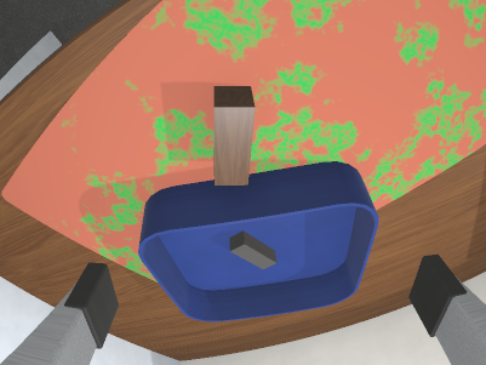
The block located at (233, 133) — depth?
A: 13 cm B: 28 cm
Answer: B: 28 cm
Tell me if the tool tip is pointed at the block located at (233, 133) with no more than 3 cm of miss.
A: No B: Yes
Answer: B: Yes
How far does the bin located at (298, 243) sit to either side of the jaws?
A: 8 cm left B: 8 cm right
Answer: B: 8 cm right
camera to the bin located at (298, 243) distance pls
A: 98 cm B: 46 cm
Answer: B: 46 cm
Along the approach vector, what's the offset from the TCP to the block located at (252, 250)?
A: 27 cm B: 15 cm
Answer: A: 27 cm
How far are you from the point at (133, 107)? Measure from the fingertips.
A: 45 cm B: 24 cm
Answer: B: 24 cm
